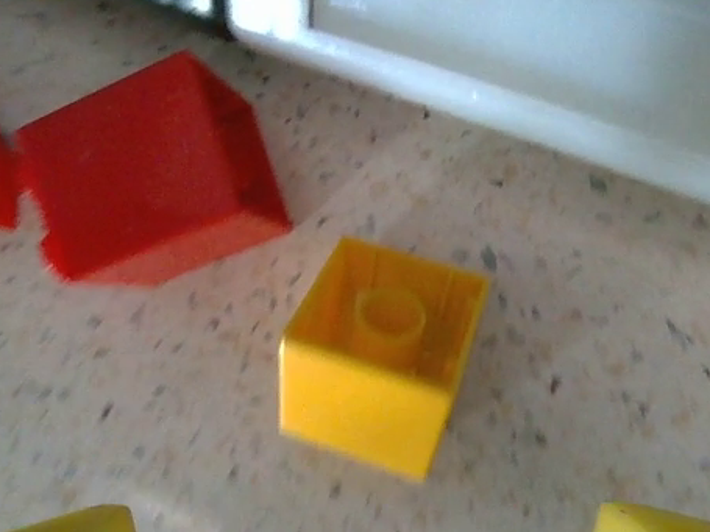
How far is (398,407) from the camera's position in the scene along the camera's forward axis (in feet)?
0.34

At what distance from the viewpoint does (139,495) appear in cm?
14.2

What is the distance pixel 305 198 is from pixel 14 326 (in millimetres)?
81

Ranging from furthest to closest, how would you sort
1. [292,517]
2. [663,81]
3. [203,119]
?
[292,517] → [203,119] → [663,81]

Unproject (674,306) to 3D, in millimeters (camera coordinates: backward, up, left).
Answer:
(-122, -8, -64)

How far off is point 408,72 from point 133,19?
0.268 ft

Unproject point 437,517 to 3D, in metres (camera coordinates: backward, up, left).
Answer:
(-0.128, -0.054, -0.018)

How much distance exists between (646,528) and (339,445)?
0.06 metres

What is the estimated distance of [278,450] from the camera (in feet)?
0.45

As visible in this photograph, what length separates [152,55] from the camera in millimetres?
147

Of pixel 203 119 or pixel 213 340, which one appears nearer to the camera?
pixel 203 119

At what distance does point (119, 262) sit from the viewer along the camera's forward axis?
0.367 feet

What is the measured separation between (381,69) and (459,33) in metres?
0.01

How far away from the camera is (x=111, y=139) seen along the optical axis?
113 millimetres

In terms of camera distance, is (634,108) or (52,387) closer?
(634,108)

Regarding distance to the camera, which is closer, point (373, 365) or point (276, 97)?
point (373, 365)

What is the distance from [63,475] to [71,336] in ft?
0.11

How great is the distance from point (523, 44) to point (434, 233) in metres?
0.05

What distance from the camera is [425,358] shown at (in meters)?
0.11

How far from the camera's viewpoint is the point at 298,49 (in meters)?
0.11

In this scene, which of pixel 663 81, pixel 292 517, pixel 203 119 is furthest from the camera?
pixel 292 517

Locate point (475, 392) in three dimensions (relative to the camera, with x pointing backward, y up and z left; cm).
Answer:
(-12.8, -2.7, -2.6)

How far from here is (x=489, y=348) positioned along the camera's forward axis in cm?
12.8
